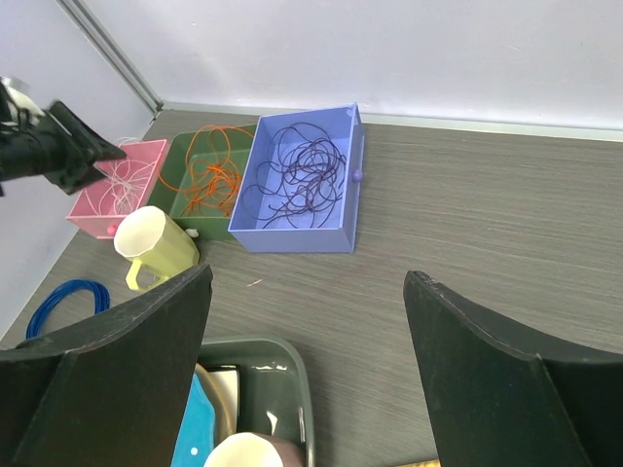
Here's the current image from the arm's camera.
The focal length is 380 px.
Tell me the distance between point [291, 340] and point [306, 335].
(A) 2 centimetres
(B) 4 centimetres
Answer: (A) 2 centimetres
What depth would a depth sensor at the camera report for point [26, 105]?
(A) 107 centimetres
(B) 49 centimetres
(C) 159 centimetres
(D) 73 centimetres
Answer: (B) 49 centimetres
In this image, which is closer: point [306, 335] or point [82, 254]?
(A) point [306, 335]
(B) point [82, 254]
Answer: (A) point [306, 335]
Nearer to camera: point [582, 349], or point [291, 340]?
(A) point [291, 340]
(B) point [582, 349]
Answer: (B) point [582, 349]
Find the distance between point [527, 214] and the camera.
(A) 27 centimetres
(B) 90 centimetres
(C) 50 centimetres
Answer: (C) 50 centimetres
